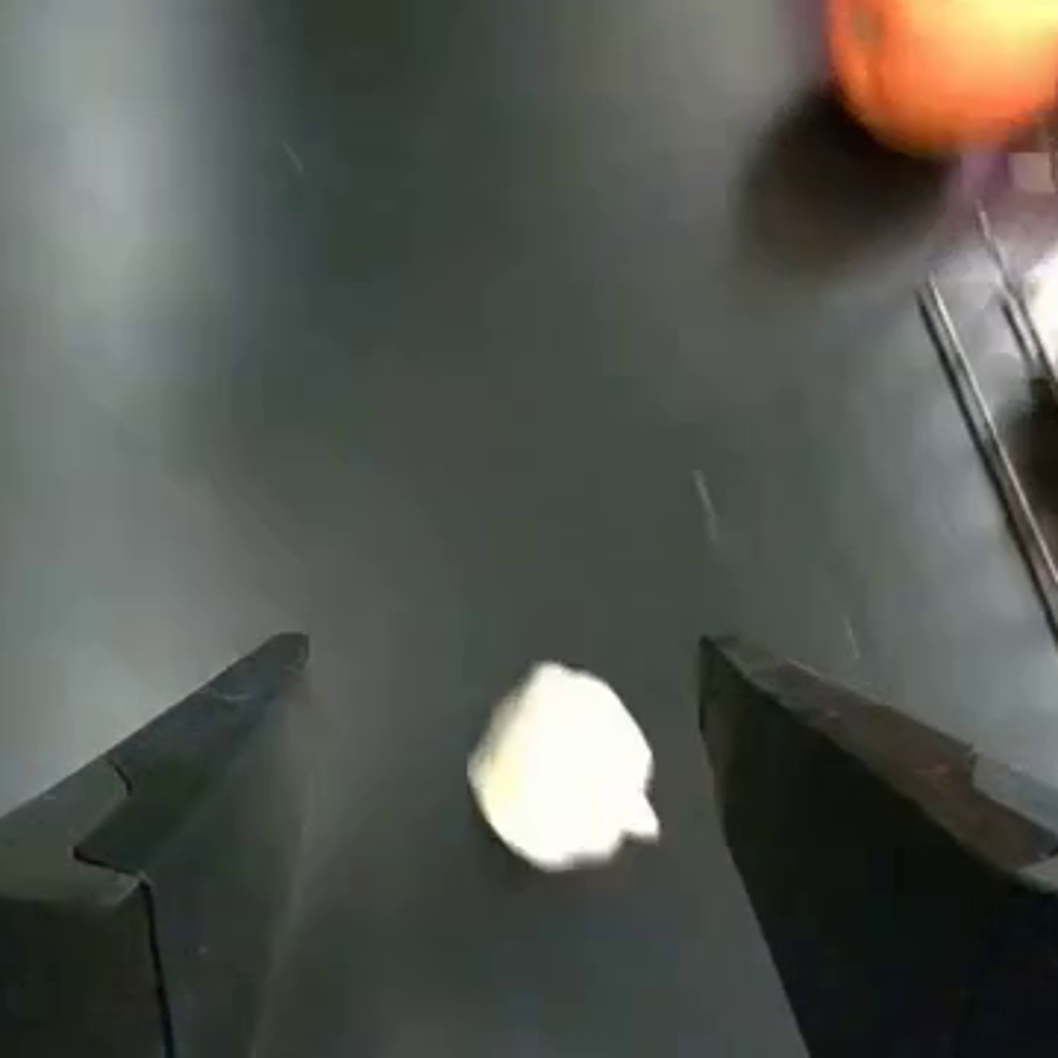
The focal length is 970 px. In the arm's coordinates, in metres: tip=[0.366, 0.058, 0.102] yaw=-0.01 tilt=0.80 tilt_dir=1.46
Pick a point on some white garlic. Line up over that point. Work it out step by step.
White garlic: at (562, 771)
Spot straight below the gripper: (436, 817)
Offset right in the image ≈ 0.021 m
Offset up in the image ≈ 0.005 m
Image right, in the arm's axes = (cos(yaw), sin(yaw)) = (cos(-0.01), sin(-0.01)) = (1.000, -0.010)
Image up, in the arm's axes = (-sin(yaw), cos(yaw)) = (0.010, 1.000)
Move = offset right * image right + offset up * image up = 0.021 * (1.000, -0.010) + 0.005 * (0.010, 1.000) = (0.021, 0.005) m
Goal = tip + move = (0.366, 0.058) + (0.021, 0.005) = (0.387, 0.063) m
Length of the move = sqrt(0.021^2 + 0.005^2) = 0.022 m
Already lined up (within 0.02 m)? 0.022 >= 0.02, so no
